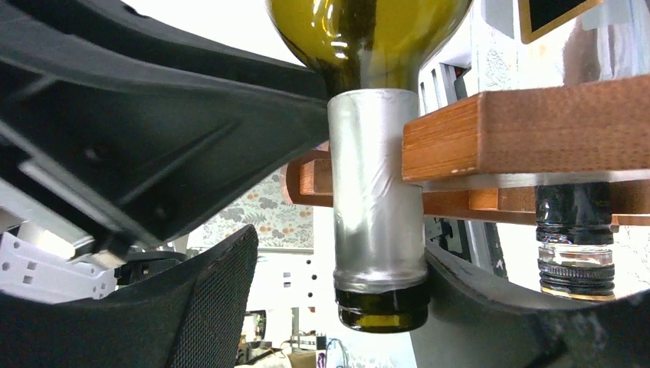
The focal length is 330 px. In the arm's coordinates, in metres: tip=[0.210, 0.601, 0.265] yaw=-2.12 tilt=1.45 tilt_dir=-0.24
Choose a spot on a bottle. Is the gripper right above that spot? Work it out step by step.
Bottle: pixel (364, 41)
Where the gripper would land: (326, 228)
Gap right in the image: about 0.071 m
Gap up in the image: about 0.037 m
Image right, in the arm's axes = (cos(yaw), sin(yaw)) = (cos(-2.12), sin(-2.12)) = (-0.522, -0.853)
Image up, in the arm's axes = (-sin(yaw), cos(yaw)) = (0.853, -0.522)
Move = gap right * image right + gap up * image up = 0.071 * (-0.522, -0.853) + 0.037 * (0.853, -0.522) = (-0.006, -0.080) m
Goal = tip + move = (0.210, 0.601) + (-0.006, -0.080) = (0.204, 0.521) m
Distance to move = sqrt((-0.006)^2 + (-0.080)^2) = 0.080 m
Lined up (within 0.02 m)? 0.080 >= 0.02, so no
